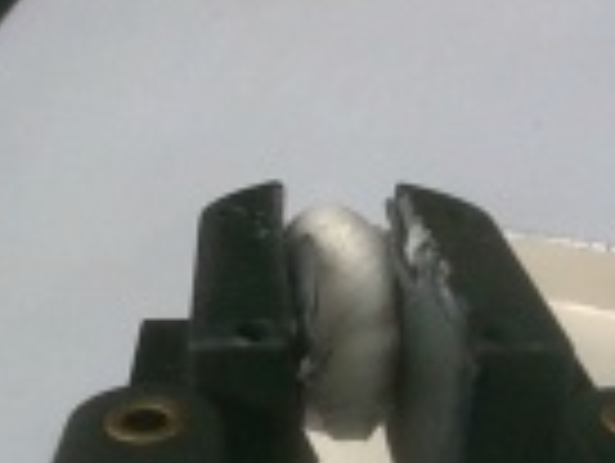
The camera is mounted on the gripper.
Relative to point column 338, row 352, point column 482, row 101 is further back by 209 millimeters.
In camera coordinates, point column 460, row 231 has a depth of 102 millimeters.
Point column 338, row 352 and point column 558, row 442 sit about 32 millimeters from each other.
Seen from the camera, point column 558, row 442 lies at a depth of 78 millimeters.
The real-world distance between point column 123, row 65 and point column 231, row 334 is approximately 379 millimeters.
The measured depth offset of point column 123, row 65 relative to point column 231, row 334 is 361 millimeters.
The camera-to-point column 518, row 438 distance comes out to 79 millimeters.
